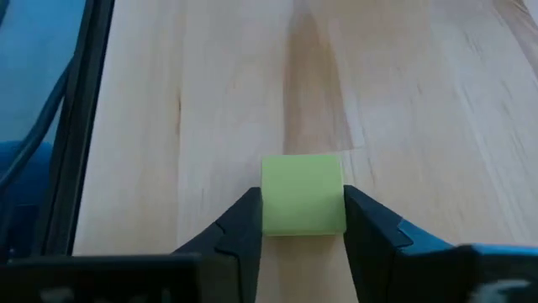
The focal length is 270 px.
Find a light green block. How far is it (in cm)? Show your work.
Pixel: (301, 178)
Edges: (262, 196), (342, 194)
Apparent size = sqrt((342 - 262)^2 + (196 - 194)^2) = 80 px
Actual size ≈ 2.9 cm
Distance from the camera = focal length * actual size / apparent size = 270 * 2.9 / 80 = 9.8 cm
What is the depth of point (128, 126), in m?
0.14
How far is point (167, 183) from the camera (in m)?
0.12
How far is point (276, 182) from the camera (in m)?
0.10
